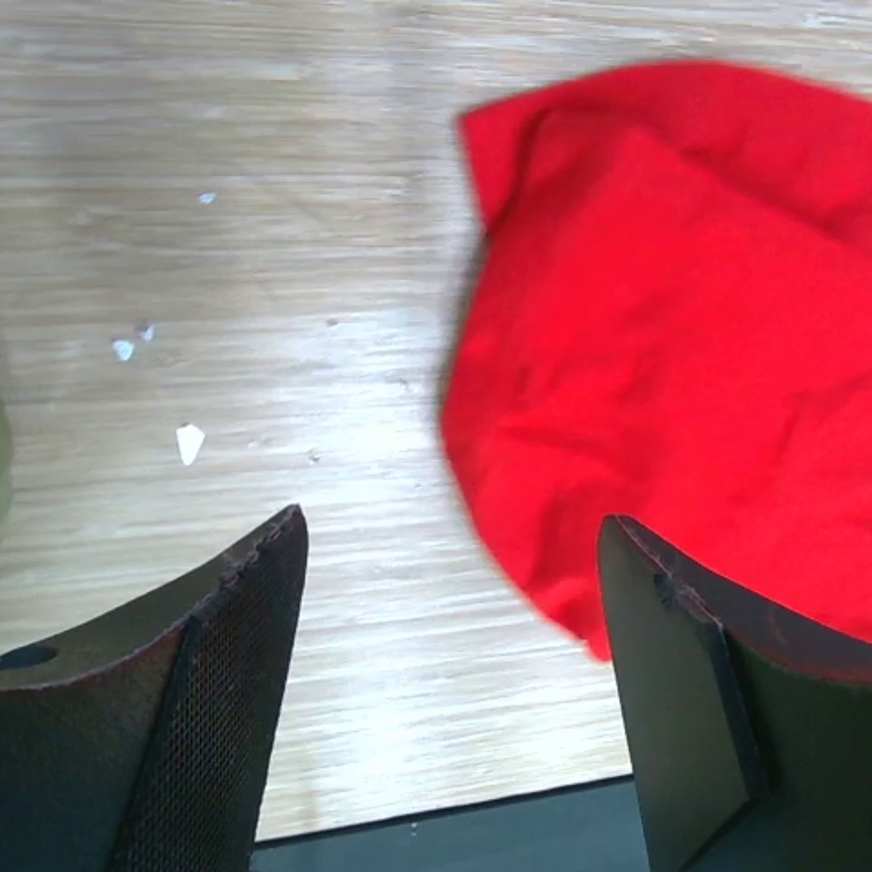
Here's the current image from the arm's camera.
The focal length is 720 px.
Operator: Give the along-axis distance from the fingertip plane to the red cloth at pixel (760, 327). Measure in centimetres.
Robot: 14.5 centimetres.
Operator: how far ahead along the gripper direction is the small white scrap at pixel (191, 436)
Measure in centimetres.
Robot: 9.2 centimetres.
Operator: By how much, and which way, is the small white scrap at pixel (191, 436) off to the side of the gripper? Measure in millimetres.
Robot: Left 103 millimetres.
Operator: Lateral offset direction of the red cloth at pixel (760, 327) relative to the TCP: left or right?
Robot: Right.
